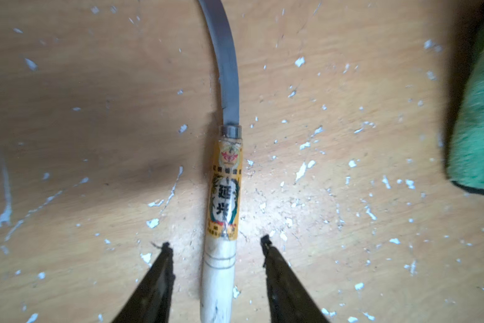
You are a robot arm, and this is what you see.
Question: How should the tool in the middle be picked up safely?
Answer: Grip it firmly by the handle and keep clear of the blade.

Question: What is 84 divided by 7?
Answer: 84 divided by 7 is 12.

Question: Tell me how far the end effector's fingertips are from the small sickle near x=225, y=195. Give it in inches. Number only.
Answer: 2.0

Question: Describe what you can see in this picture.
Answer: A tool with a curved grey blade and a white handle with an orange label lies on a worn wooden surface marked with pale specks. Two dark gripper fingers reach in from the bottom, on either side of the handle. Part of a green, fabric-like object shows at the right edge.

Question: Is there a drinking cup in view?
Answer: No, there is no drinking cup in view.

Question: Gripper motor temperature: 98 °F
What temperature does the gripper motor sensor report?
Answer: The gripper motor temperature is 98 °F.

